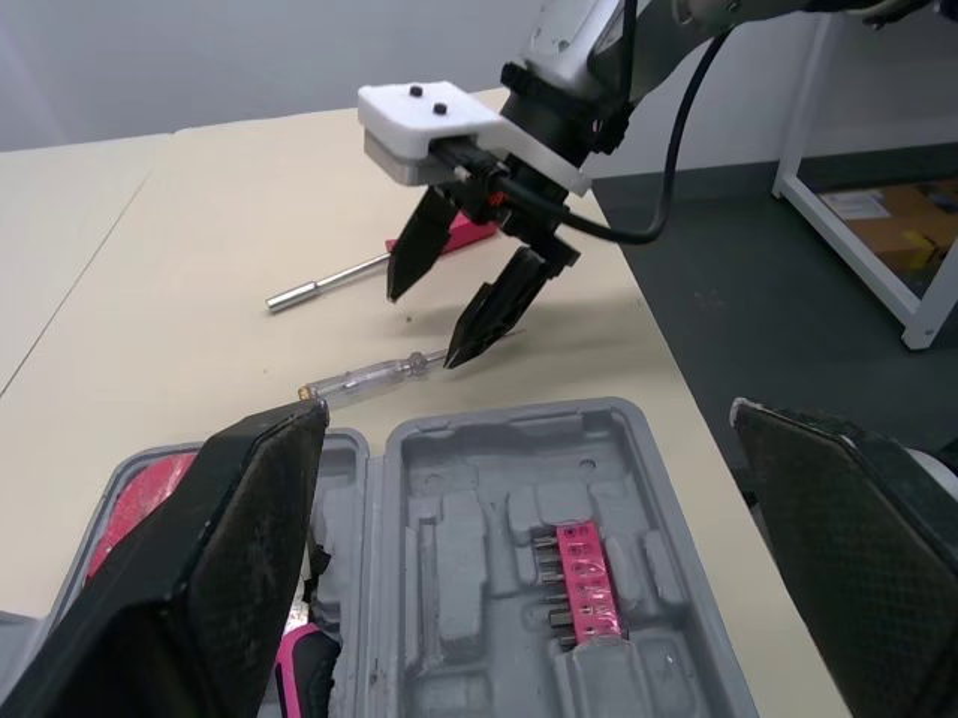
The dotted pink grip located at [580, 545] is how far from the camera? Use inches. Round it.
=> 9
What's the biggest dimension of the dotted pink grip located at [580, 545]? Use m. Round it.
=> 0.04
